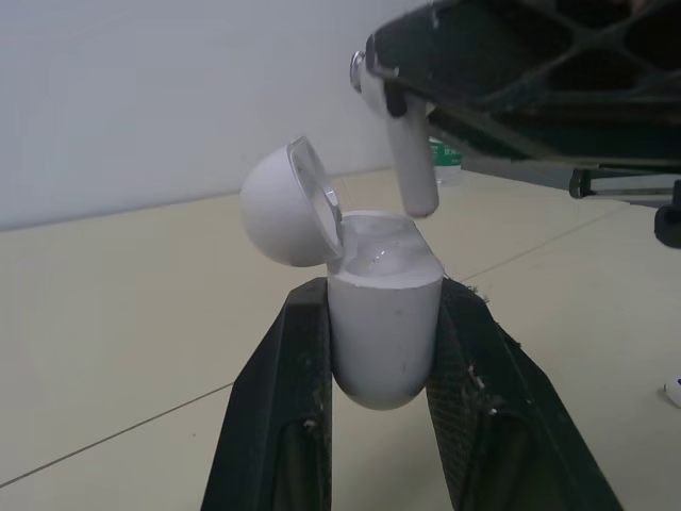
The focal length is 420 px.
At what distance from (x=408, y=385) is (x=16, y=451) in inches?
8.28

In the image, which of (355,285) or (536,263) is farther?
(536,263)

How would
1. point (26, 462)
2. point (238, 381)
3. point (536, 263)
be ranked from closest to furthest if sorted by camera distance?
point (238, 381) < point (26, 462) < point (536, 263)

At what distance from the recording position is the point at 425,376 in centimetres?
7.7

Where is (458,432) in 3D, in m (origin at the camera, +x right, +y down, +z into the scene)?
(0.018, 0.028, 0.066)

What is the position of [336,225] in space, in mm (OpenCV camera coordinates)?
(-1, -6, 81)

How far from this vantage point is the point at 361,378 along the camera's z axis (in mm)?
76

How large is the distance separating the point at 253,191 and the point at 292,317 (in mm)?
23

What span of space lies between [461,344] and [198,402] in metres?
0.195

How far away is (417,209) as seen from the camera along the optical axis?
3.50 inches

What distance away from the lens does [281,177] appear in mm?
68

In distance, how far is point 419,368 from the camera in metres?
0.076

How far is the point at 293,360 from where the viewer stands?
64 mm

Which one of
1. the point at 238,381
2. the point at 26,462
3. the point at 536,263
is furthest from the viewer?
the point at 536,263

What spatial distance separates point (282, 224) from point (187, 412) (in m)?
0.185

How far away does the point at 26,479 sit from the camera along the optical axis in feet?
0.582

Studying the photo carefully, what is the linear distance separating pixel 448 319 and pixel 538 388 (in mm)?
17

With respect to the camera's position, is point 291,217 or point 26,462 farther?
point 26,462

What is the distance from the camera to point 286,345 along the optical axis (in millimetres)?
66

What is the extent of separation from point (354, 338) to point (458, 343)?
0.059 feet

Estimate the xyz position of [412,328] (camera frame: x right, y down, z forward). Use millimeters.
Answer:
(12, 13, 73)

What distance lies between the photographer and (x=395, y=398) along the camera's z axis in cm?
7.7

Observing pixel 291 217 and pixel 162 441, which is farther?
pixel 162 441
